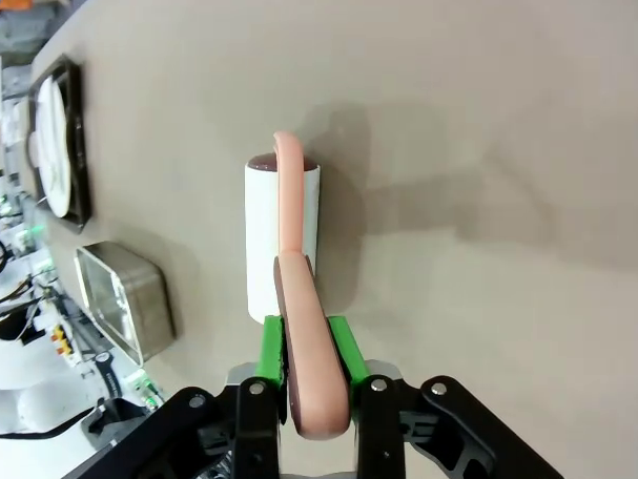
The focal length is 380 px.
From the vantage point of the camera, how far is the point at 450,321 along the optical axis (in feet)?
0.696

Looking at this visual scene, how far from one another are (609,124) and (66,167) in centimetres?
66.1

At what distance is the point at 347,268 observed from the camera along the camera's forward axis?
248 millimetres

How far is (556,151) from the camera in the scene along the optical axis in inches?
6.00

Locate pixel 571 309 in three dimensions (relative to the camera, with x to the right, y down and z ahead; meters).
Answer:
(0.130, 0.035, 0.165)

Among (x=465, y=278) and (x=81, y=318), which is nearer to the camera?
(x=465, y=278)

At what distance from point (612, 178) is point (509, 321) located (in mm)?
95

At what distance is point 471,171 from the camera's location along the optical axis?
182mm

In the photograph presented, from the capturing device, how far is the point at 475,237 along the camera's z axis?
19.0cm

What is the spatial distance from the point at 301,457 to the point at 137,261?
0.951ft

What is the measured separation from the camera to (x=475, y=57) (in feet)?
0.533

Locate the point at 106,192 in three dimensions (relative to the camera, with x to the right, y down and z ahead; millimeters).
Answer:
(-294, -66, 472)

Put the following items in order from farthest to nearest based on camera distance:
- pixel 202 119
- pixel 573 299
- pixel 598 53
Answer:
1. pixel 202 119
2. pixel 573 299
3. pixel 598 53

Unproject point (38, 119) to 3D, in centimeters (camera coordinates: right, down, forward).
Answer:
(-58.9, -25.7, 62.3)

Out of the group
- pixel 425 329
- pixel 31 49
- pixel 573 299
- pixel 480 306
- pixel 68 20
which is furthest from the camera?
pixel 31 49

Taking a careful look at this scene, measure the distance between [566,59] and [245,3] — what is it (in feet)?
0.707

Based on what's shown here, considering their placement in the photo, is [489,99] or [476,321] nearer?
[489,99]

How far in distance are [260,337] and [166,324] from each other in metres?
0.155

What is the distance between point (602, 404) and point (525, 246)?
0.357ft

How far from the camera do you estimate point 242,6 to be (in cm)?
24.2

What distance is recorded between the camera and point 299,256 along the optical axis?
18.1 cm

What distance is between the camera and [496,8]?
0.147 meters

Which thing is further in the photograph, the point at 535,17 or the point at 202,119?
the point at 202,119
